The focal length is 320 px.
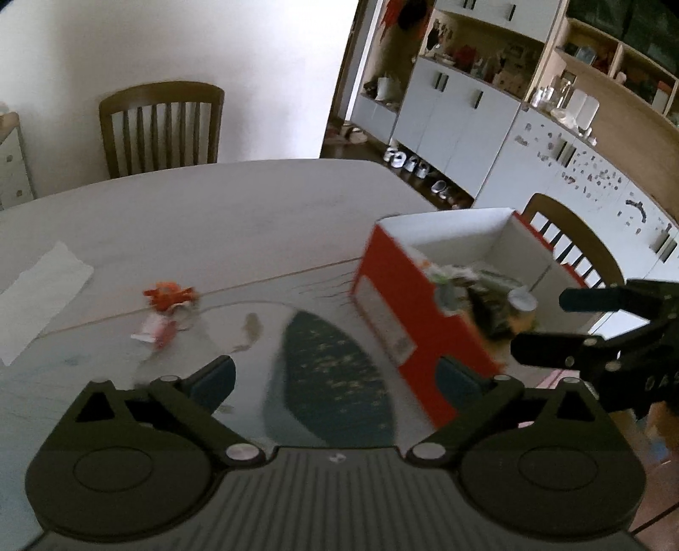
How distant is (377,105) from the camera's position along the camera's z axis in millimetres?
2565

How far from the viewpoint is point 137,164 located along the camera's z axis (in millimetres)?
959

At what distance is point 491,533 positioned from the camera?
33 millimetres

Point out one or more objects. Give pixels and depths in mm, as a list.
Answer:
- box (407, 313): 293 mm

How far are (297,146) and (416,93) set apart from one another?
1.481m

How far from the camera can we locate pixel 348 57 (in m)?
2.531

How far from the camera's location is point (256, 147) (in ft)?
4.031

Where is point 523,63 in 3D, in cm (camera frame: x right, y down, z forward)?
(133.3, -157.5, 157.6)

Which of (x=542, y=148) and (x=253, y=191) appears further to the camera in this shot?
(x=542, y=148)

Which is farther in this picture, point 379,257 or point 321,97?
point 321,97

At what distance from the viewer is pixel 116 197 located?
40.1 centimetres

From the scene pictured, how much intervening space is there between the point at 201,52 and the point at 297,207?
862 mm

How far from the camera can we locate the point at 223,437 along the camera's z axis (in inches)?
2.58

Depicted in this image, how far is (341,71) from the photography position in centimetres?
264.7

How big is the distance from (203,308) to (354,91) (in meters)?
3.048

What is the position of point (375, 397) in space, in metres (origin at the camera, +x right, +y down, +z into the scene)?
(0.037, 0.111, 0.295)

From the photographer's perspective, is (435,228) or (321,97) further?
(321,97)

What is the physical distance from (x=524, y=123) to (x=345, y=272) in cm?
189.9
